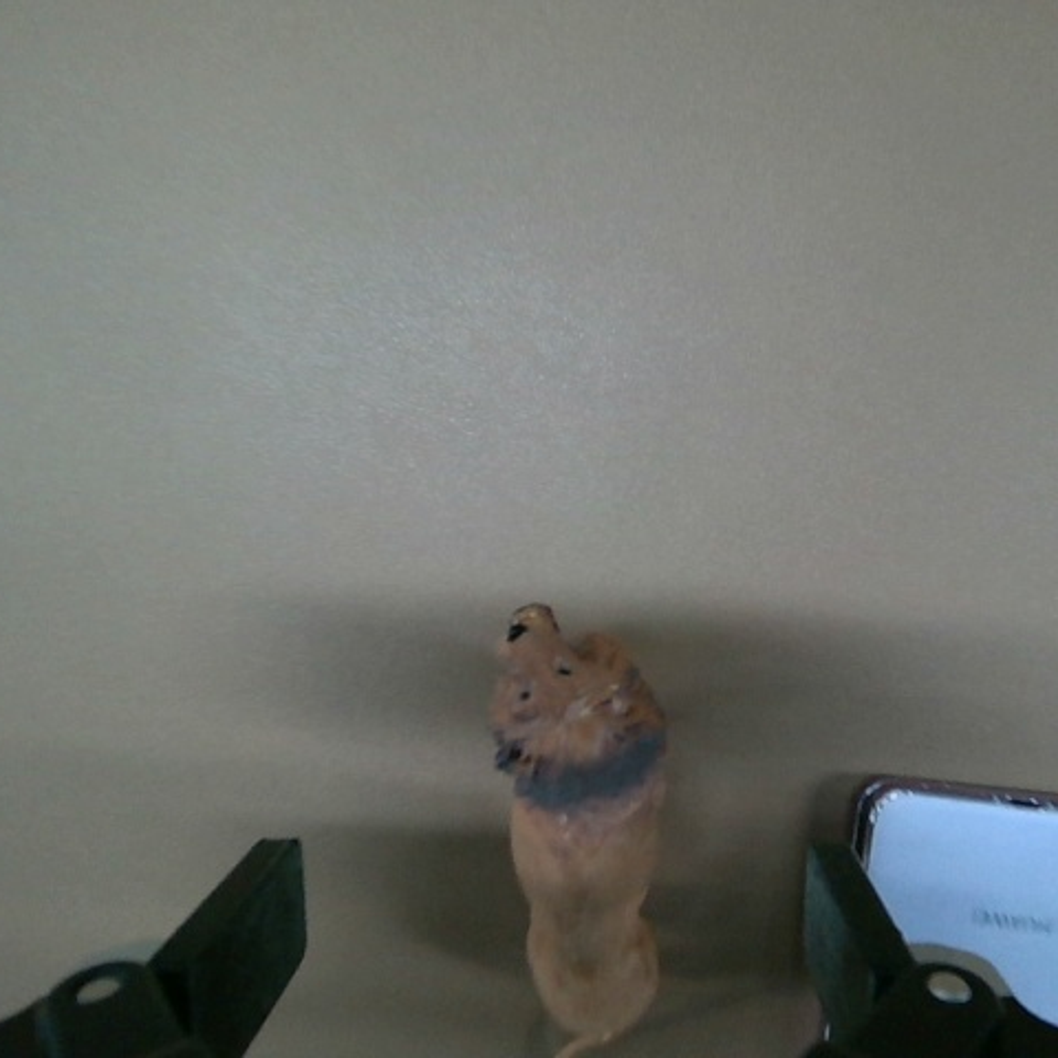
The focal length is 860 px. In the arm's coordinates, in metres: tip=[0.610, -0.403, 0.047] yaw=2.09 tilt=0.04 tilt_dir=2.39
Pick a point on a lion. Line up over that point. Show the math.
Lion: at (574, 849)
Going straight down, the gripper lands at: (557, 849)
Gap right in the image ≈ 0.003 m
Gap up in the image ≈ -0.001 m
Image right, in the arm's axes = (cos(yaw), sin(yaw)) = (cos(2.09), sin(2.09)) = (-0.496, 0.868)
Image up, in the arm's axes = (-sin(yaw), cos(yaw)) = (-0.868, -0.496)
Move = gap right · image right + gap up · image up = 0.003 · (-0.496, 0.868) + (-0.001) · (-0.868, -0.496) = (-0.001, 0.003) m
Target = tip + move = (0.610, -0.403) + (-0.001, 0.003) = (0.609, -0.400) m
Distance to move = √((-0.001)² + 0.003²) = 0.003 m
Already lined up (within 0.02 m)? 0.003 < 0.02, so yes
